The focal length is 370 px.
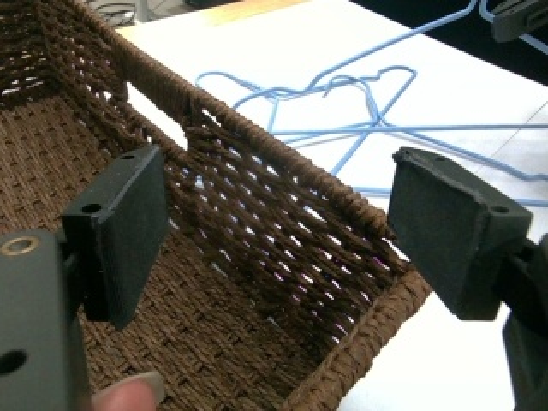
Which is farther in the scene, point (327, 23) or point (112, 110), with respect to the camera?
point (327, 23)

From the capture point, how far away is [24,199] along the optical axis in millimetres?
265

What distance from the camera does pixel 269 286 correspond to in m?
0.223

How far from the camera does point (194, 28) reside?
21.26 inches

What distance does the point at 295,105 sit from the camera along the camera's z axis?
1.366 ft

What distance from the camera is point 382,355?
0.768ft

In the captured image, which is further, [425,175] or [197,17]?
[197,17]

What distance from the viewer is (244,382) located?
0.207m

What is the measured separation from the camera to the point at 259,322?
0.232m

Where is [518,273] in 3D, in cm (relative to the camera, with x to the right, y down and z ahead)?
(4.9, 1.4, 7.8)

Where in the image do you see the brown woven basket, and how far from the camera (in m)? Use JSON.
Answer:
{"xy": [250, 161], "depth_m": 0.191}

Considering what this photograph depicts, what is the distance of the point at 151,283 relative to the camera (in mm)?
238

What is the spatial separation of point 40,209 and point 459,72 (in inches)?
21.22

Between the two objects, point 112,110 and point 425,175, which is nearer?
point 425,175

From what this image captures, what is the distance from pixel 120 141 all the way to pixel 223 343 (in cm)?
17.4

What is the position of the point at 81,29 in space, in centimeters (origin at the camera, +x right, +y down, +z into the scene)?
(-14.2, -13.0, 26.5)

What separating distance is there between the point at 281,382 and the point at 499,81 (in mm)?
518

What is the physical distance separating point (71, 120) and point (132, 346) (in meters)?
0.228
